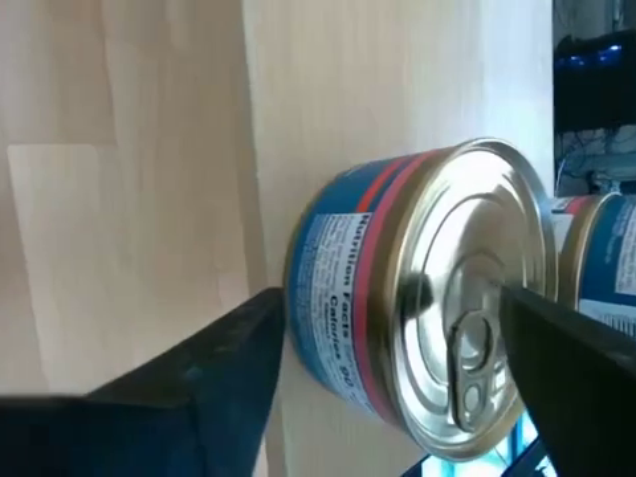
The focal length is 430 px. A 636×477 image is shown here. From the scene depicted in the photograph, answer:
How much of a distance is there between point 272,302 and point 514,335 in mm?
54

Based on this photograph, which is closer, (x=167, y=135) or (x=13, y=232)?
(x=13, y=232)

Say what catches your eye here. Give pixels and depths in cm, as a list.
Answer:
- tin [419,292]: 9.7 cm

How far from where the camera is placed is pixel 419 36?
0.165 m

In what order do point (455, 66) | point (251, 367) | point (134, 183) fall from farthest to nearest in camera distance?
1. point (134, 183)
2. point (455, 66)
3. point (251, 367)

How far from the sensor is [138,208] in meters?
0.240

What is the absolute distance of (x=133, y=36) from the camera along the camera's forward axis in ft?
0.767

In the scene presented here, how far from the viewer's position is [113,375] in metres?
0.235

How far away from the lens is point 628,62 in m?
2.072

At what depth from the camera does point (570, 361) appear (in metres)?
0.072

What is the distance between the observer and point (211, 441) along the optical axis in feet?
0.218

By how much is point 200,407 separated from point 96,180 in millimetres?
198

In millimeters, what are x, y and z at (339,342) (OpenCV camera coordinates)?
(6, 26, 106)

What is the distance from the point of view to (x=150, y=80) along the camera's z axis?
9.48 inches

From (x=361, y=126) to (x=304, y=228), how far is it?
4.6 centimetres

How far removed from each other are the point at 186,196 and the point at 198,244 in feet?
0.096

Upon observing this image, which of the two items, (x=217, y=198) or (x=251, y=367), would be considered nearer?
(x=251, y=367)

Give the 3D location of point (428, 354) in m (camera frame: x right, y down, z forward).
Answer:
(0.026, 0.027, 0.100)
